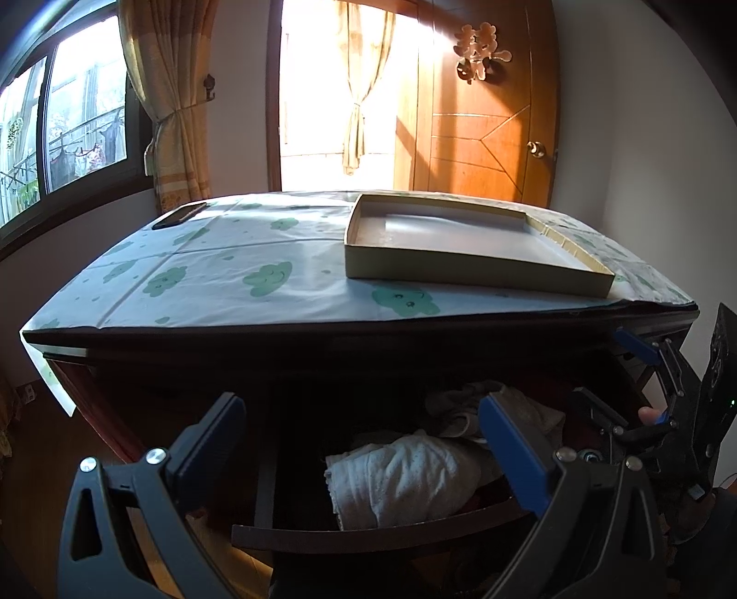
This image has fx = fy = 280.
What's the depth of pixel x=482, y=307 in this frame? [centimeters]
Answer:
20.2
Give the pixel coordinates of the shallow cardboard tray.
Answer:
x=460, y=270
Point to the worktop.
Answer:
x=207, y=276
